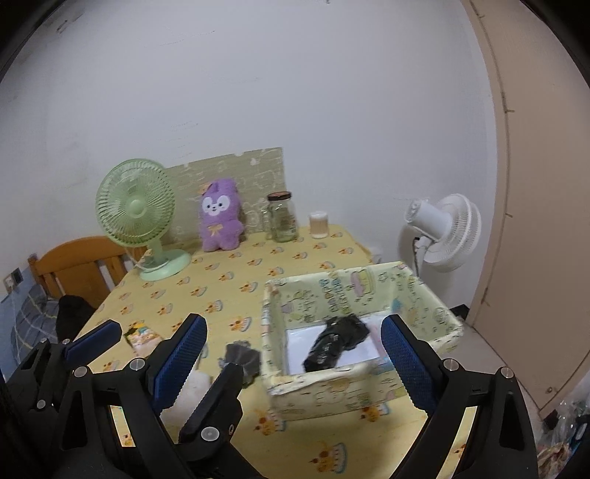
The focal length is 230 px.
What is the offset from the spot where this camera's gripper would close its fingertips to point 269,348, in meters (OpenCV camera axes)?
(-0.023, 0.050, 0.065)

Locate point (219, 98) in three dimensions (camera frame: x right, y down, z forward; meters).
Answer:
(-0.237, -0.499, 0.581)

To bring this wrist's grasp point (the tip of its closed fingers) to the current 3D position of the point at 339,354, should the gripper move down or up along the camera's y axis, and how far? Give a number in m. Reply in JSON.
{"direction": "down", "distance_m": 0.089}

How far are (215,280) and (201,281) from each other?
40mm

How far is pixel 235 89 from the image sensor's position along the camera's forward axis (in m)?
0.574

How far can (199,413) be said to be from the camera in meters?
0.069

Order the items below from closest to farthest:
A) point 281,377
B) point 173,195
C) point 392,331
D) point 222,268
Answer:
1. point 392,331
2. point 281,377
3. point 173,195
4. point 222,268

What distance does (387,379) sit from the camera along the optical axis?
0.177m

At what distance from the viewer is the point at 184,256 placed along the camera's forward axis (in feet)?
2.078

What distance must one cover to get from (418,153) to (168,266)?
0.945 m

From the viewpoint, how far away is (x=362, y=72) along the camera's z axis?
0.576 metres

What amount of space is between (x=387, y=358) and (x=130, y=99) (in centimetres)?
97.9

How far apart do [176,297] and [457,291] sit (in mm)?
1354

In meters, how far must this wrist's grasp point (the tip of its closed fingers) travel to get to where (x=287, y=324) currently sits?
0.203

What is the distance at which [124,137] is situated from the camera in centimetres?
56.6

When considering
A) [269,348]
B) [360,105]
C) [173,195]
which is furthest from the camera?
[360,105]

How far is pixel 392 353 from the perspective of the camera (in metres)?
0.096

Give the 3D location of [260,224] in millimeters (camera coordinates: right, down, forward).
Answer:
(-113, -102, 779)

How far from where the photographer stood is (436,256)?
0.664m

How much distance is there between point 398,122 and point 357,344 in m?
0.770

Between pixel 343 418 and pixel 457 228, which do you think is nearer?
pixel 343 418

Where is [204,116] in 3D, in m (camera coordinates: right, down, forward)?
(-0.287, -0.446, 0.598)

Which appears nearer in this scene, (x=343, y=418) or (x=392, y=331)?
(x=392, y=331)

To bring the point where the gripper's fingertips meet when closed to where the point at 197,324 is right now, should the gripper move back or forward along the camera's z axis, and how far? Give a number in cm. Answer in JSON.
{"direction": "back", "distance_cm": 2.8}

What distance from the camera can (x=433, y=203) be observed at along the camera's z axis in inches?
31.83

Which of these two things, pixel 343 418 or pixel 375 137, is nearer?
pixel 343 418

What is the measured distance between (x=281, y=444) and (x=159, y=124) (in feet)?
2.866
